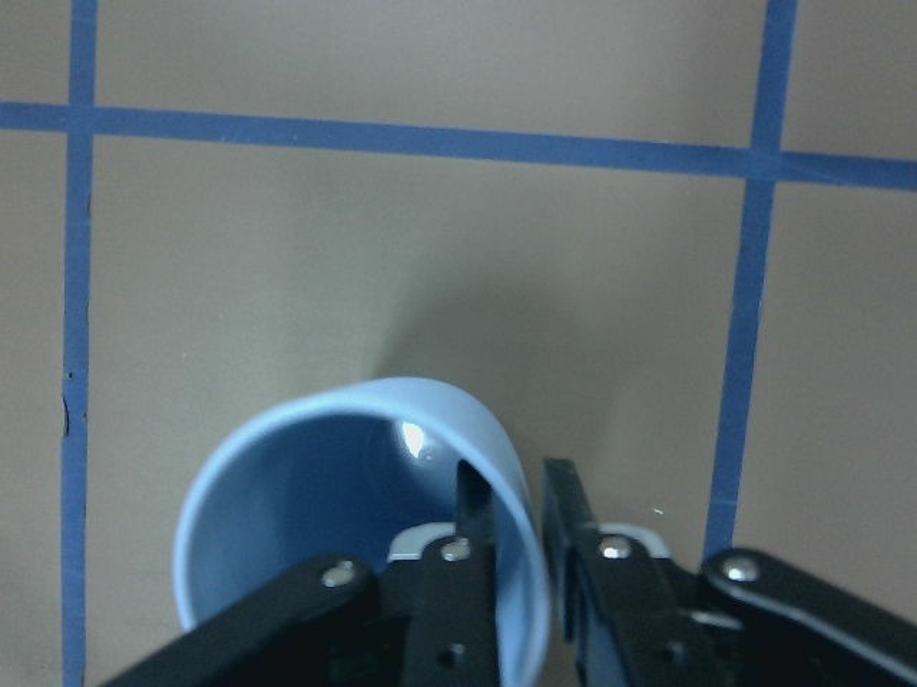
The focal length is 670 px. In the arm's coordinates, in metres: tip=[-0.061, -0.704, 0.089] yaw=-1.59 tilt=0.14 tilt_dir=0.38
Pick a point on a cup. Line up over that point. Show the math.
Cup: at (341, 468)
Where the gripper would land: (518, 503)
Gap right in the picture ≈ -0.057 m
Gap up in the picture ≈ -0.006 m, ignoring height (the point only appears above the landing spot because of the viewpoint)
Picture right, in the arm's axes = (cos(yaw), sin(yaw)) = (cos(-1.59), sin(-1.59)) = (-0.019, -1.000)
Picture up, in the arm's axes = (-sin(yaw), cos(yaw)) = (1.000, -0.019)
Move = gap right × picture right + gap up × picture up = -0.057 × (-0.019, -1.000) + (-0.006) × (1.000, -0.019) = (-0.005, 0.057) m
Goal = tip + move = (-0.061, -0.704) + (-0.005, 0.057) = (-0.066, -0.647) m
Distance to move = √((-0.005)² + 0.057²) = 0.057 m
Lined up before the move (within 0.02 m)? 0.057 ≥ 0.02, so no
